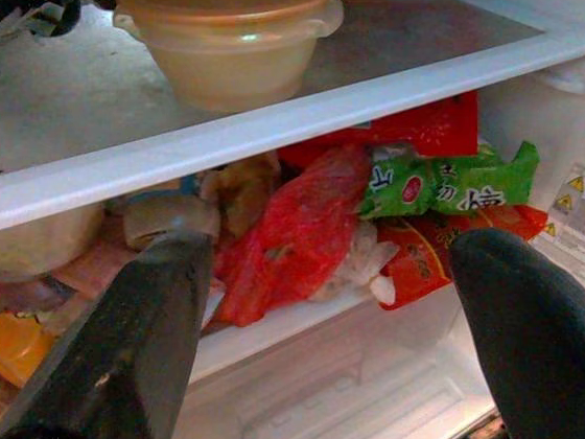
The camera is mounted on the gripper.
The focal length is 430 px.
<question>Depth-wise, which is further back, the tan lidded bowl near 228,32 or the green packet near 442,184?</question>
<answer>The green packet</answer>
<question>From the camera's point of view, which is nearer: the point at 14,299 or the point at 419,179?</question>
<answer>The point at 14,299</answer>
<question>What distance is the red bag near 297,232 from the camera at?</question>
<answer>33.0 cm</answer>
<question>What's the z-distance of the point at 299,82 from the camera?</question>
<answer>24.3 cm</answer>
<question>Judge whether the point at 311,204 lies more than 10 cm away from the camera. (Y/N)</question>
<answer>Y</answer>
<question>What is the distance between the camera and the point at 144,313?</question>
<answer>6.5 cm</answer>
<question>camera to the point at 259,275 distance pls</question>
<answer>34.1 cm</answer>
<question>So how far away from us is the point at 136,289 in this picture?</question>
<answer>6.9 cm</answer>
